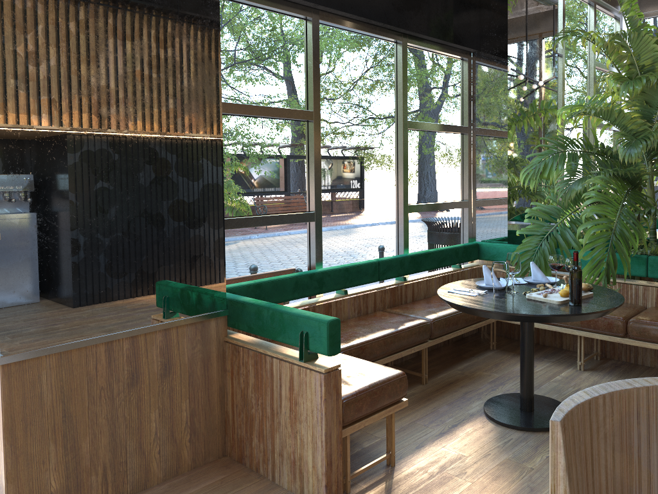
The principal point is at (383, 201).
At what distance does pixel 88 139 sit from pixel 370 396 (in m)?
1.73

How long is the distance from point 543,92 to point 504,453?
147 inches

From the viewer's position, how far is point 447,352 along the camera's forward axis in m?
4.75

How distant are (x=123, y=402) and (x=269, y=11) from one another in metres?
2.46

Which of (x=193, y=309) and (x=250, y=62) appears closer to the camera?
(x=193, y=309)

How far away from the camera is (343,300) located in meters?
4.01

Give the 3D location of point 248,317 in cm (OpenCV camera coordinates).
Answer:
(-68, 59, 290)

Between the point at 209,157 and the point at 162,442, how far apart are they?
1.42 meters

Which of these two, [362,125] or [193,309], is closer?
[193,309]

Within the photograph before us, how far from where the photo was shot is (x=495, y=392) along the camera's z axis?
387 cm

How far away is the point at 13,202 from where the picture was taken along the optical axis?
227cm

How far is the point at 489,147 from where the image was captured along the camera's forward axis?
5.32 meters

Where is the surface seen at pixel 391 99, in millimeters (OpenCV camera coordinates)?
(66, -829, 4641)

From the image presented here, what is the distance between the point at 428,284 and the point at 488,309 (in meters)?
1.70

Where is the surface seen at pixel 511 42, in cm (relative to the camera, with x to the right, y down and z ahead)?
(117, -144, 520)

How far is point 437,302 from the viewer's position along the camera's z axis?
449 centimetres

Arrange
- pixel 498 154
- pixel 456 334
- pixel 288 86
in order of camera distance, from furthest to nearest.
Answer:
pixel 498 154
pixel 456 334
pixel 288 86

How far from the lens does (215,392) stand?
9.78 ft

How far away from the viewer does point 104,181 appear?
2536 millimetres

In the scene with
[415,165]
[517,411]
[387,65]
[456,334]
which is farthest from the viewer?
[415,165]

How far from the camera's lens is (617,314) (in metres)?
4.07

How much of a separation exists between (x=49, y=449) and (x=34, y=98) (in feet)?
4.78

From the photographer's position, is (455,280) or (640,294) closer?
(640,294)
